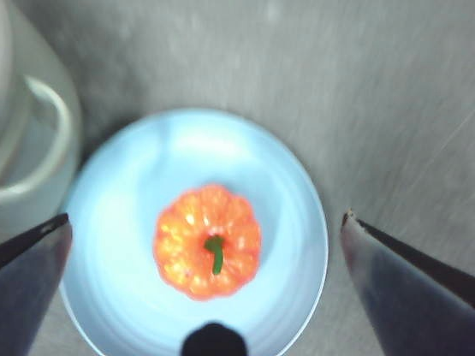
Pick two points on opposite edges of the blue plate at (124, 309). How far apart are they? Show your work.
Actual span: about 16.8 cm
Edge pixels: (194, 109), (194, 329)
Span in pixels = 329 - 109 = 220 px
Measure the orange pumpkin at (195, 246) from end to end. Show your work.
Actual span: about 7.2 cm
Edge pixels: (156, 260), (259, 226)
Span in pixels = sqrt((259 - 156)^2 + (260 - 226)^2) = 108 px
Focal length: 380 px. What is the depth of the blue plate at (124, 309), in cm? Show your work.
Distance from the camera = focal length * actual span / span in pixels = 380 * 16.8 / 220 = 29.0 cm
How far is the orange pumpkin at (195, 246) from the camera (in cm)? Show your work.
Distance from the camera = focal length * actual span / span in pixels = 380 * 7.2 / 108 = 25.3 cm
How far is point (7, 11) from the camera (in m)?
0.221
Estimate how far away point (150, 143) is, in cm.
32.3
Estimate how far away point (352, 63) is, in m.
0.356
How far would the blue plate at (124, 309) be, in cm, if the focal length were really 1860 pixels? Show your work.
Distance from the camera = focal length * actual span / span in pixels = 1860 * 16.8 / 220 = 142.0 cm
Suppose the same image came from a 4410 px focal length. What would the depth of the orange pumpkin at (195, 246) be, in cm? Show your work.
Distance from the camera = focal length * actual span / span in pixels = 4410 * 7.2 / 108 = 294.0 cm
